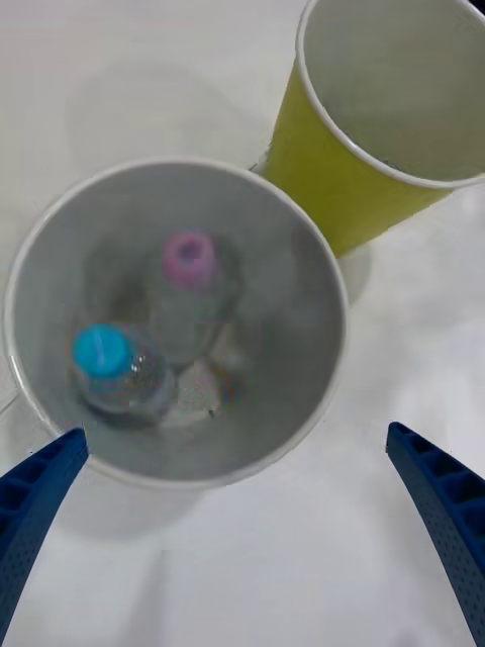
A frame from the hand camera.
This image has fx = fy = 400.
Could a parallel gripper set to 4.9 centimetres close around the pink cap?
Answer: yes
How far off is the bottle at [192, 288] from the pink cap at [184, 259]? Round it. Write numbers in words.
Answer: three centimetres
